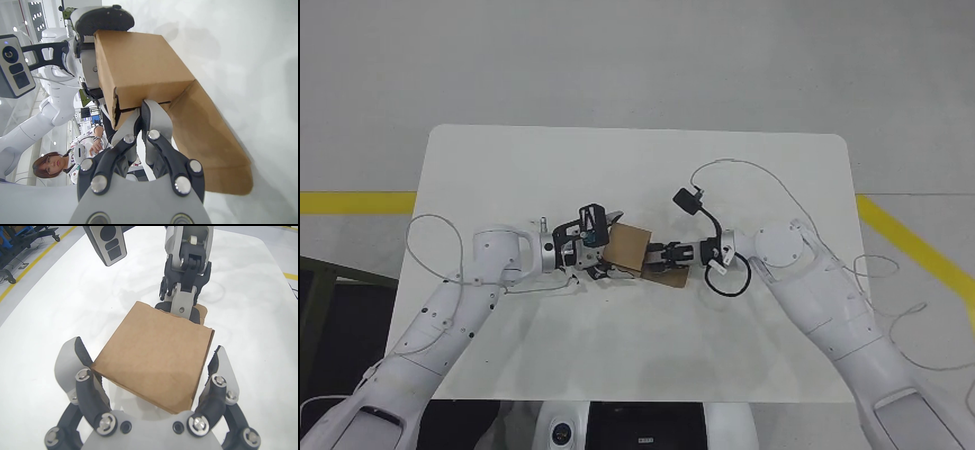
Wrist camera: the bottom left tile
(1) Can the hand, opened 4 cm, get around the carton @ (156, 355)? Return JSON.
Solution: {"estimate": false}
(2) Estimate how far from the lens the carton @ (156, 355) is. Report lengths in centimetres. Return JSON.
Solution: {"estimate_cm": 10.2}
